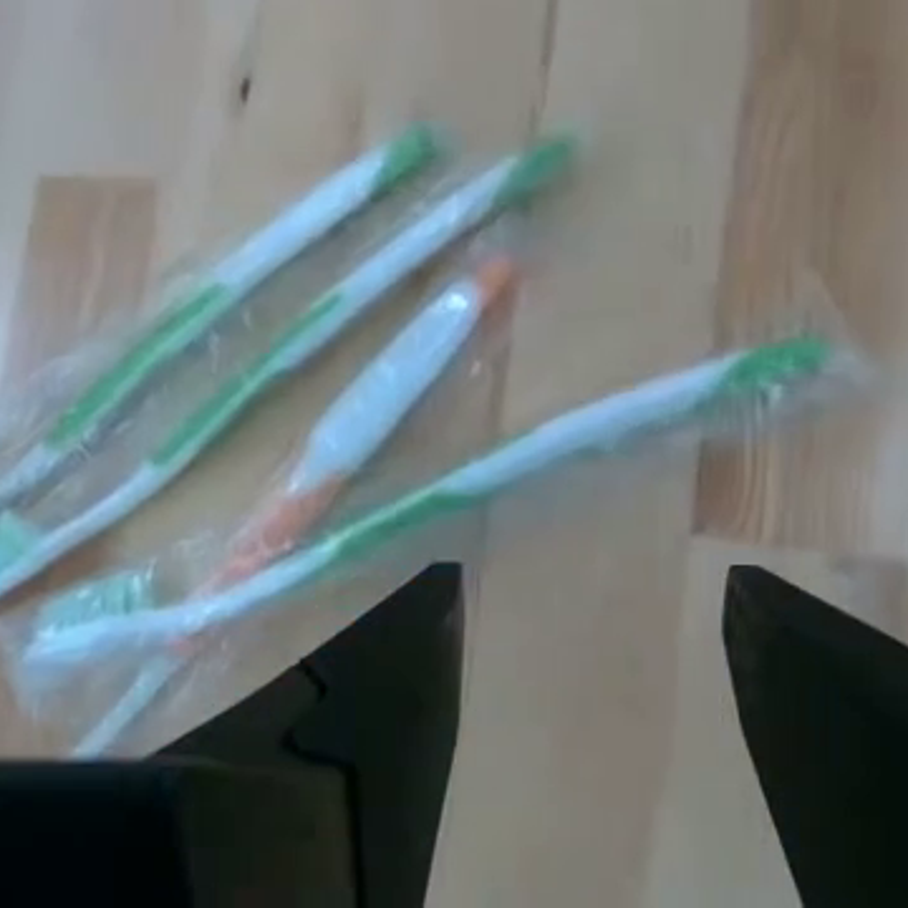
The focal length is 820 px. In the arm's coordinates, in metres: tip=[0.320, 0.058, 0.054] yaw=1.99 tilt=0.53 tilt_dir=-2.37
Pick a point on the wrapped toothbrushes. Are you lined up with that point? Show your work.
Wrapped toothbrushes: at (372, 409)
Where the gripper would land: (630, 583)
Offset right in the picture ≈ -0.055 m
Offset up in the picture ≈ 0.038 m
Picture right, in the arm's axes = (cos(yaw), sin(yaw)) = (cos(1.99), sin(1.99)) = (-0.407, 0.913)
Picture up, in the arm's axes = (-sin(yaw), cos(yaw)) = (-0.913, -0.407)
Move = offset right * picture right + offset up * picture up = -0.055 * (-0.407, 0.913) + 0.038 * (-0.913, -0.407) = (-0.012, -0.066) m
Goal = tip + move = (0.320, 0.058) + (-0.012, -0.066) = (0.308, -0.008) m
Distance to move = sqrt((-0.012)^2 + (-0.066)^2) = 0.067 m
Lined up (within 0.02 m)? 0.067 >= 0.02, so no
